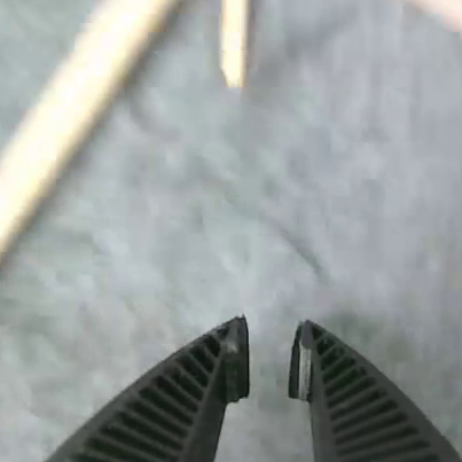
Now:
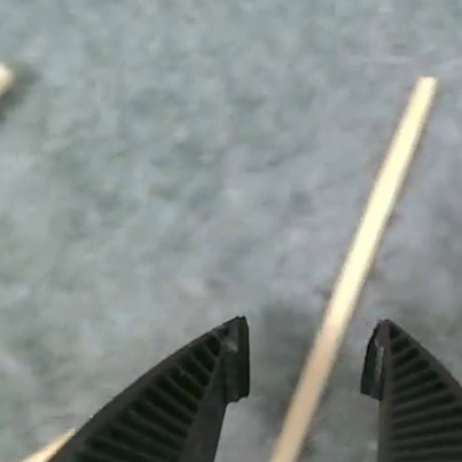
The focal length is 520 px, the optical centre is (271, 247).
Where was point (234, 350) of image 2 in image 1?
on the gripper
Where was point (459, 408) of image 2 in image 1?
on the gripper
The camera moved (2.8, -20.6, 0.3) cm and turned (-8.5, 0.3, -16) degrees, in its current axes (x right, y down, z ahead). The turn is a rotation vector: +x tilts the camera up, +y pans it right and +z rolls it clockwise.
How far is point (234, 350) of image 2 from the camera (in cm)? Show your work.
Match in image 1: it moves with the camera, so can't triangulate
Estimated depth ≈ 11.2 cm
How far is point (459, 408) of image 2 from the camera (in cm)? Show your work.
Match in image 1: it moves with the camera, so can't triangulate
Estimated depth ≈ 9.6 cm
